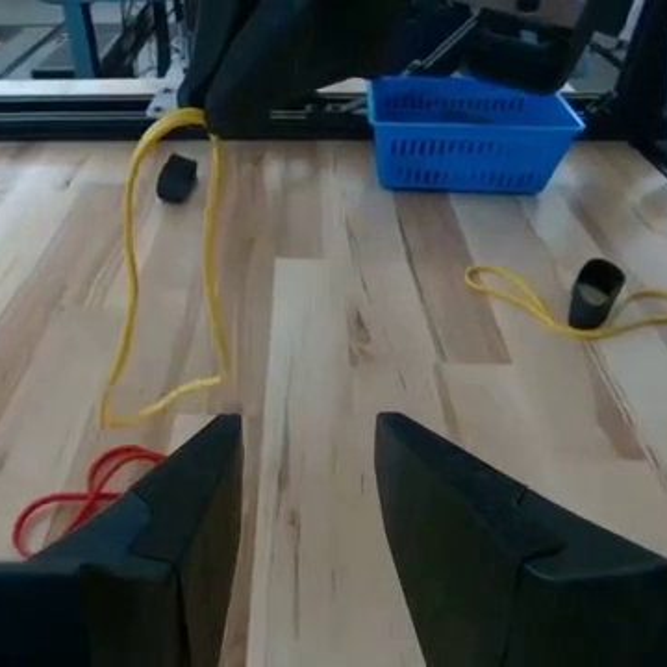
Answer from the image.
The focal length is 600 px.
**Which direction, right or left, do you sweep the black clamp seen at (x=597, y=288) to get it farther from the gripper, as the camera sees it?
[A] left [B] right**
B

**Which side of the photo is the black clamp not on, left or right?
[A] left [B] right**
A

